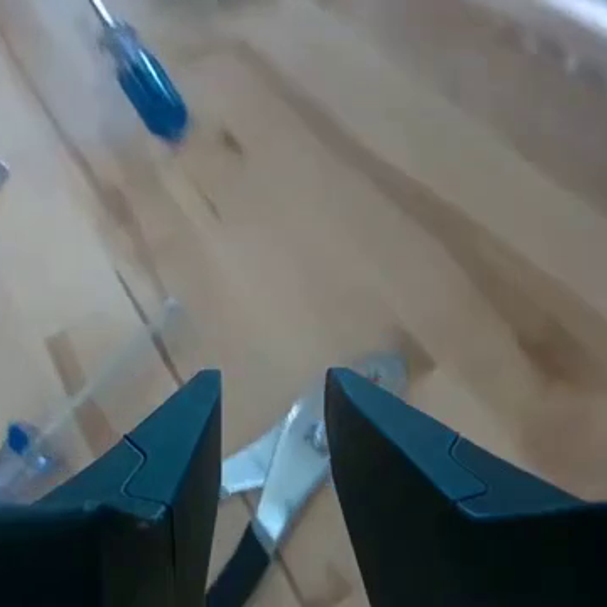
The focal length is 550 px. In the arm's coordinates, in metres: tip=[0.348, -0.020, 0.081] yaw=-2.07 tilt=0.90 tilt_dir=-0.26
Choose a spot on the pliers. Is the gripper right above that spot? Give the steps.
Pliers: at (287, 472)
Spot straight below the gripper: (353, 484)
Offset right in the picture ≈ -0.022 m
Offset up in the picture ≈ 0.004 m
Picture right, in the arm's axes = (cos(yaw), sin(yaw)) = (cos(-2.07), sin(-2.07)) = (-0.479, -0.878)
Picture up, in the arm's axes = (-sin(yaw), cos(yaw)) = (0.878, -0.479)
Move = offset right * picture right + offset up * picture up = -0.022 * (-0.479, -0.878) + 0.004 * (0.878, -0.479) = (0.014, 0.017) m
Target = tip + move = (0.348, -0.020) + (0.014, 0.017) = (0.362, -0.003) m
Length of the move = sqrt(0.014^2 + 0.017^2) = 0.022 m
Lined up (within 0.02 m)? 0.022 >= 0.02, so no
